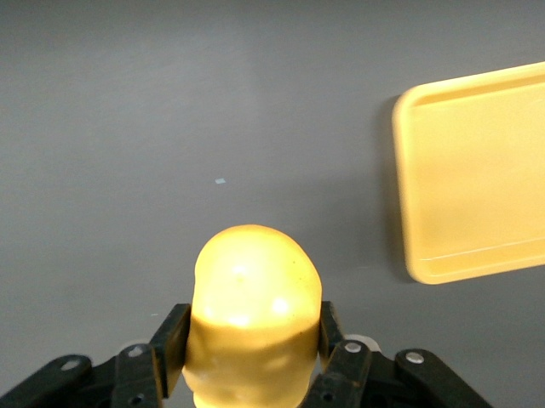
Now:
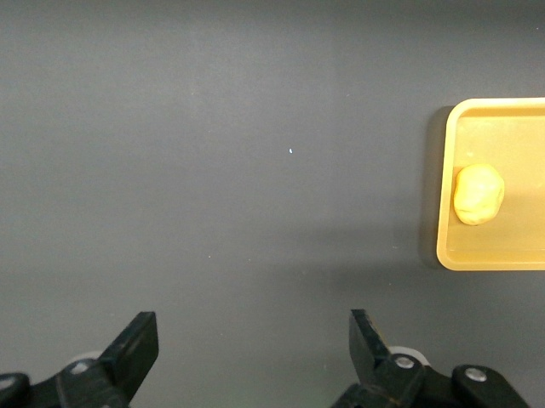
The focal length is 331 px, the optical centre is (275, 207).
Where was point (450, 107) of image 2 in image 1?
[399, 97]
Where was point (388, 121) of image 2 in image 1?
[329, 126]
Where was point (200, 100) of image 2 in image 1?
[101, 140]
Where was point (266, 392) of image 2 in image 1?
out of view
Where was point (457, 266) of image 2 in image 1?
[435, 279]
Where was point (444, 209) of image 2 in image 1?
[409, 218]
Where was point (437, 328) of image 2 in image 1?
[425, 344]
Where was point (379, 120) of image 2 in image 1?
[317, 126]
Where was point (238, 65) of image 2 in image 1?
[136, 90]
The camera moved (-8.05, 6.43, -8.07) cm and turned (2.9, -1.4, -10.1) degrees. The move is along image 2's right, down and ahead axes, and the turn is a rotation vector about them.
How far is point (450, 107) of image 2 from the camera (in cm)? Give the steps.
In image 1: (399, 97)
Lens distortion: small
Without the rotation = (399, 97) rotated by (-2.9, 1.4, 10.1) degrees = (422, 138)
Disparity in y = 138 − 107 = 31 px
Pixels from centre = 138 − 207 = -69 px
Depth = (focal length × move down − pixels from centre × move ahead) / disparity = (331 × 6.43 − (-69) × (-8.07)) / 31 = (2128.33 − 556.83) / 31 = 1571.5 / 31 = 50.7 cm
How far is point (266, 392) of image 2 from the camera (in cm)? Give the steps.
In image 1: out of view, so can't triangulate
Estimated depth ≈ 60.3 cm
